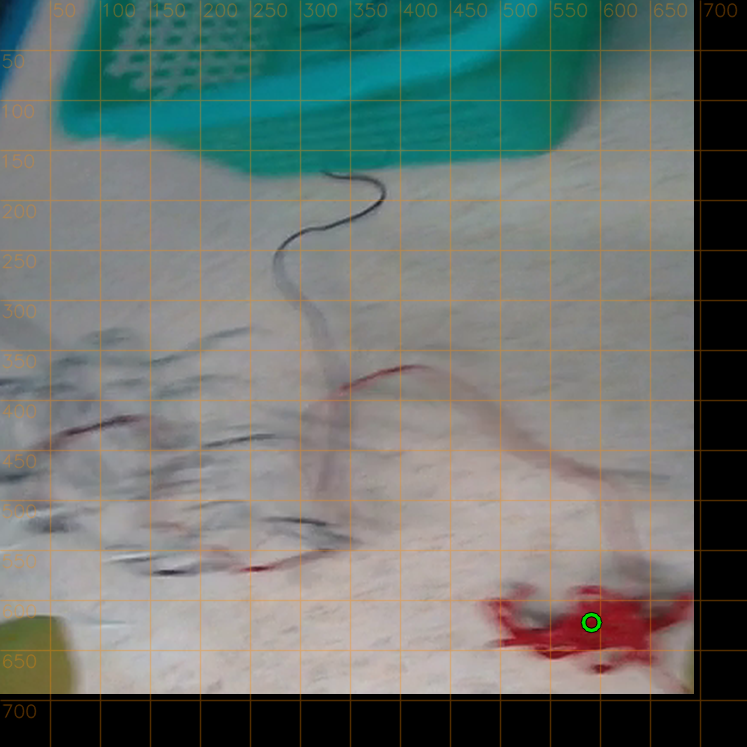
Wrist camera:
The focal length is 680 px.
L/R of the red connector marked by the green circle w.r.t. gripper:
right
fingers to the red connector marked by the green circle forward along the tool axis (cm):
10
